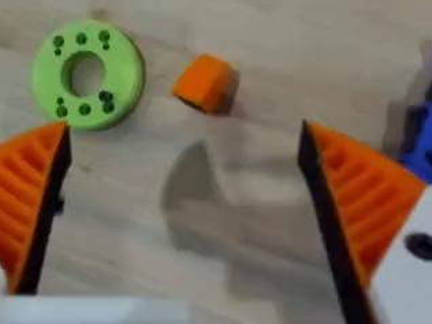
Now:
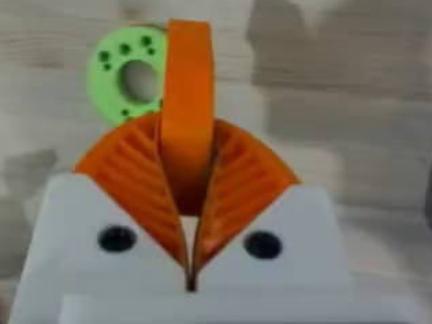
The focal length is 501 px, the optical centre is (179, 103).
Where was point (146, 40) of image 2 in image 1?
[106, 35]
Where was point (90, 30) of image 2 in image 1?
[53, 21]
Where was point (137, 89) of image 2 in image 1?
[79, 82]
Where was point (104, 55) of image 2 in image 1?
[59, 40]
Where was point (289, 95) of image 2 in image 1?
[227, 124]
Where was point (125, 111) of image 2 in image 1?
[60, 99]
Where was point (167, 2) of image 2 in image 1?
[135, 11]
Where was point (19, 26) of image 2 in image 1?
out of view
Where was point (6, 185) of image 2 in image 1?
out of view
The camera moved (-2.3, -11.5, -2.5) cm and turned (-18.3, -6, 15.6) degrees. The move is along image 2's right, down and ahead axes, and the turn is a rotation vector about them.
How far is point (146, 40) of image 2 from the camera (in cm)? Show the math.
Same point in image 1: (106, 35)
Lens distortion: small
Without the rotation = (106, 35) rotated by (18.3, 6, -15.6) degrees = (115, -120)
Parallax in y = -120 - 40 = -160 px
Pixels from centre = -120 - 103 = -223 px
Depth = (focal length * move down - pixels from centre * move ahead) / parallax = (501 * (-11.5) - (-223) * (-2.5)) / (-160) = (-5761.5 - 557.5) / (-160) = -6319 / (-160) = 39.5 cm
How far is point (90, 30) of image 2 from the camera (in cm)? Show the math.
Same point in image 1: (53, 21)
Lens distortion: small
Without the rotation = (53, 21) rotated by (18.3, 6, -15.6) degrees = (56, -118)
Parallax in y = -118 - 30 = -148 px
Pixels from centre = -118 - 103 = -221 px
Depth = (focal length * move down - pixels from centre * move ahead) / parallax = (501 * (-11.5) - (-221) * (-2.5)) / (-148) = (-5761.5 - 552.5) / (-148) = -6314 / (-148) = 42.7 cm
